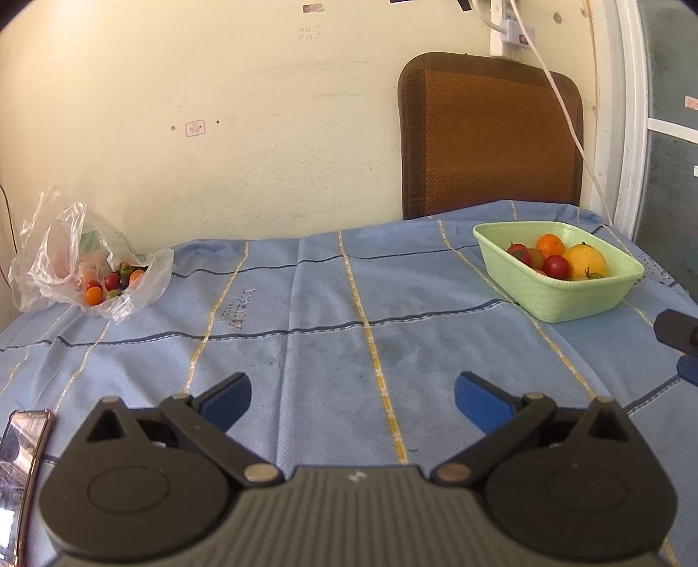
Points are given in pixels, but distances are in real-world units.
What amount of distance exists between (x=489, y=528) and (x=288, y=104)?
51.8 cm

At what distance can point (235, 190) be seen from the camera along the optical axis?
0.477 metres

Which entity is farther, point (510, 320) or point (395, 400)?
point (510, 320)

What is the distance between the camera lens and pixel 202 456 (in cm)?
6.6

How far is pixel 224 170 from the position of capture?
456mm

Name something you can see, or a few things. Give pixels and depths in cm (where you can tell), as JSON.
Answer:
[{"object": "large yellow-orange fruit", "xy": [586, 261], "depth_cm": 27.8}, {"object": "clear plastic bag", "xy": [57, 262]}, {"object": "phone", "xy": [22, 471]}, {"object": "pale green basket", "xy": [563, 297], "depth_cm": 24.9}, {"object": "blue tablecloth", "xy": [332, 314], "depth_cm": 31.7}]

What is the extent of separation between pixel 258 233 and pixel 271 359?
317mm

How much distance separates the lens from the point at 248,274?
420mm

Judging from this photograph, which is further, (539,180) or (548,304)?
(539,180)

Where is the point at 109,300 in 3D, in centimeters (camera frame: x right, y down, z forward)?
(-31.0, 0.0, 32.1)

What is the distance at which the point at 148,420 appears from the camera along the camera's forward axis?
0.249 feet

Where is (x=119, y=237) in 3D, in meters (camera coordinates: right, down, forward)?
(-0.318, -0.084, 0.344)

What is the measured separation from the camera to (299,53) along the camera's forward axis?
377 millimetres

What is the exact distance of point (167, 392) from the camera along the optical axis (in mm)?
229

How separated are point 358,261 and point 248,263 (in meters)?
0.166

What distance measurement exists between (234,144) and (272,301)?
0.904ft

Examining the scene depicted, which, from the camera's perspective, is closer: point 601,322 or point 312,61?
point 601,322

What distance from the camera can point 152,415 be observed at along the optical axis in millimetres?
79
